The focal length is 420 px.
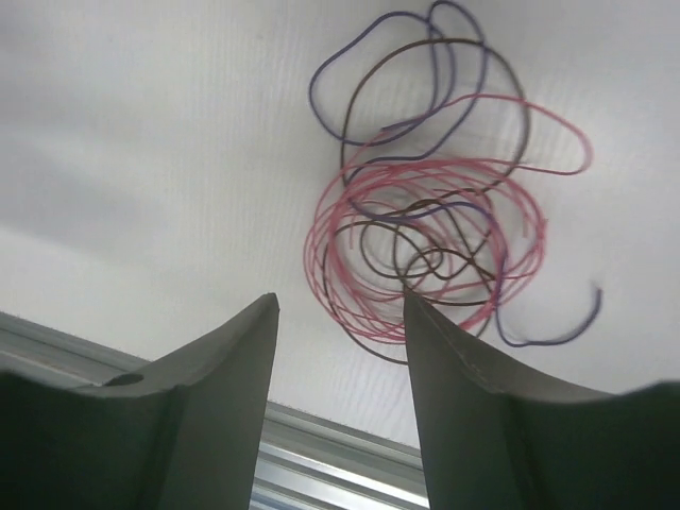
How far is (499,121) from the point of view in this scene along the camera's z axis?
205 mm

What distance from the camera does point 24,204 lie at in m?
0.276

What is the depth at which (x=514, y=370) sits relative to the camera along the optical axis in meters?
0.082

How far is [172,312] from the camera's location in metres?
0.282

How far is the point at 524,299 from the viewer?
0.759 ft

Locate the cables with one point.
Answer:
[425, 255]

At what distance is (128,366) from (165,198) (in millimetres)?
142

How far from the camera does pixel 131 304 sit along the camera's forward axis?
11.29 inches

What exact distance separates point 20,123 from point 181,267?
0.434ft

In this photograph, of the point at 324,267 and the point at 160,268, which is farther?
the point at 160,268

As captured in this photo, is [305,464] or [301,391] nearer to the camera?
[301,391]

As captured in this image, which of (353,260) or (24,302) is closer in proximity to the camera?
(353,260)

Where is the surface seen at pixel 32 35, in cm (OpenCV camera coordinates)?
(-17.9, -12.5, 23.6)

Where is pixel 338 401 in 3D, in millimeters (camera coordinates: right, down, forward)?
(-4, 100, 280)

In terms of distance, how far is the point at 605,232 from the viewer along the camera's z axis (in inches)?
8.35

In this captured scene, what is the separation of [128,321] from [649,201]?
328mm

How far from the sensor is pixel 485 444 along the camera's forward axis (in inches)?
2.55

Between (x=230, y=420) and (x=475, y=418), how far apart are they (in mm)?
51
